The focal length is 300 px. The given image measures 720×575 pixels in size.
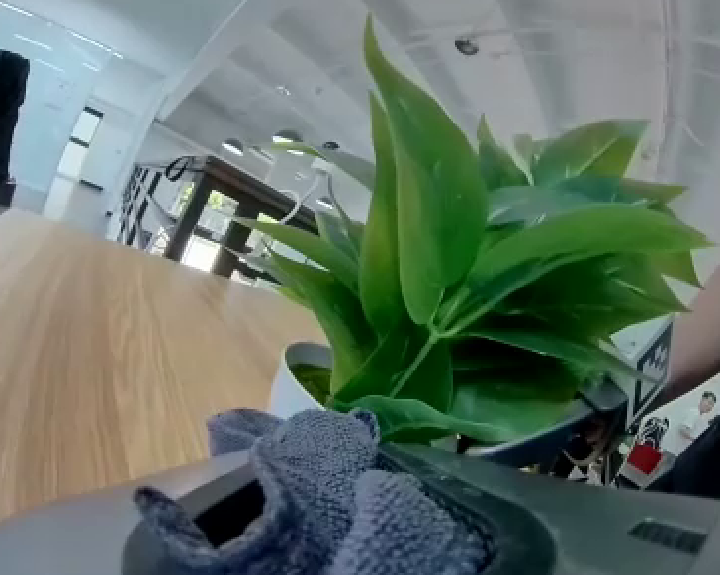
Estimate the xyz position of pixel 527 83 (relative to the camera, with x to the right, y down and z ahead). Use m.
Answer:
(1.874, -2.257, 2.785)

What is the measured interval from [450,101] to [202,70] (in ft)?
10.478

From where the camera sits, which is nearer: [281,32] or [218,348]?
[218,348]

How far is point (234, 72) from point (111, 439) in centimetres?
606.8

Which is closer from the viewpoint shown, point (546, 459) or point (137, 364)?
point (546, 459)

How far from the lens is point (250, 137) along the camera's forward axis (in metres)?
6.068

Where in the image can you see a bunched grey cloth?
(331, 532)

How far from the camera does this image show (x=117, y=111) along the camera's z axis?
3.919m

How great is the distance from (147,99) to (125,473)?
20.501 ft

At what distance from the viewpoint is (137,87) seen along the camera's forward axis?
377.4 centimetres

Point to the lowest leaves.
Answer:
(473,273)

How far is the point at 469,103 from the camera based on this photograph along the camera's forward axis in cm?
366.1

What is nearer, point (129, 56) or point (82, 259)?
point (82, 259)

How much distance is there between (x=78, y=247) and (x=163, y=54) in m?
5.116

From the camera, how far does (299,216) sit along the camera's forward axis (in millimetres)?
917

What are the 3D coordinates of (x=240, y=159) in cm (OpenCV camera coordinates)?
(-260.9, -289.8, 607.1)

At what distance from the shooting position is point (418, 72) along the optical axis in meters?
3.426

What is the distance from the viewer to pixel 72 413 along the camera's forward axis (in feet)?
0.450

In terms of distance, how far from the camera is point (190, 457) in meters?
0.167
